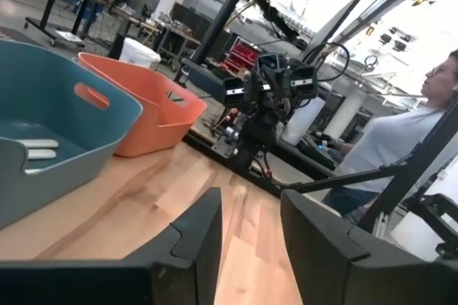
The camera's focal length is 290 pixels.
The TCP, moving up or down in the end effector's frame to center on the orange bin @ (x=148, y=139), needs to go 0.102 meters down.
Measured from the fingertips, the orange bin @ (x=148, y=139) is 0.435 meters away.
